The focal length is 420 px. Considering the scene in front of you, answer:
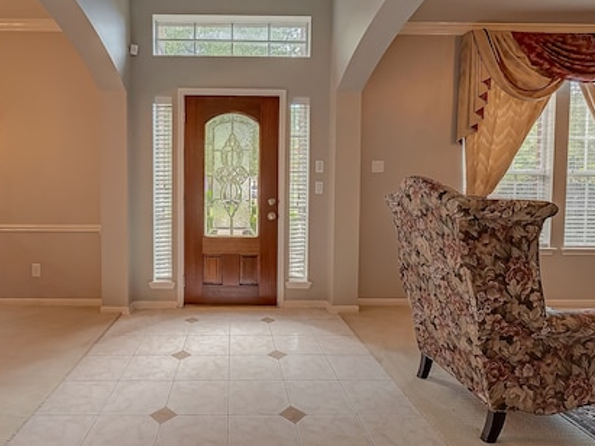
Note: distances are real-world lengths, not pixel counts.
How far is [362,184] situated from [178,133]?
1872 mm

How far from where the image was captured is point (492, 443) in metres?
2.26

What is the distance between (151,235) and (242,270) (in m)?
0.95

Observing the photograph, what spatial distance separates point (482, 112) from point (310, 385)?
10.0 feet

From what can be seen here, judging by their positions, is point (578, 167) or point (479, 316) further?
point (578, 167)

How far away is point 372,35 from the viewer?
3.08m

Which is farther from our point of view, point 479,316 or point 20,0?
point 20,0

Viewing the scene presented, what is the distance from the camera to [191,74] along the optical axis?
12.3ft

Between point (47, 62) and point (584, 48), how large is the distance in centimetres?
513

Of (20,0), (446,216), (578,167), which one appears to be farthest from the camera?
(578,167)

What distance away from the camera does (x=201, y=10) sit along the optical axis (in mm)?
3665

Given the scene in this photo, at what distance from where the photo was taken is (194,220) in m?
3.92

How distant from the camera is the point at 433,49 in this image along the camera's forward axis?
4208mm

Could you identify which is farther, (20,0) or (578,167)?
(578,167)

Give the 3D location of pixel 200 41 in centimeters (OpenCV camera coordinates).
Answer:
(-93, -173, 377)

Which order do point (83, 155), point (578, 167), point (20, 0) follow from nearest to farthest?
point (20, 0) → point (83, 155) → point (578, 167)

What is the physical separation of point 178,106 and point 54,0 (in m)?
1.50

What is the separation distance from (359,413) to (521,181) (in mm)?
3190

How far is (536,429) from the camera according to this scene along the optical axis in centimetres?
242

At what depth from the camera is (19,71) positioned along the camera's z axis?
3616 mm

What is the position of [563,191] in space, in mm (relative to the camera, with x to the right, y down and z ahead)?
(2605, -329, 4590)

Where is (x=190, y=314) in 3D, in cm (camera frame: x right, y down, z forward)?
(-101, 85, 378)

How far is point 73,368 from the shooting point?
2.65 m
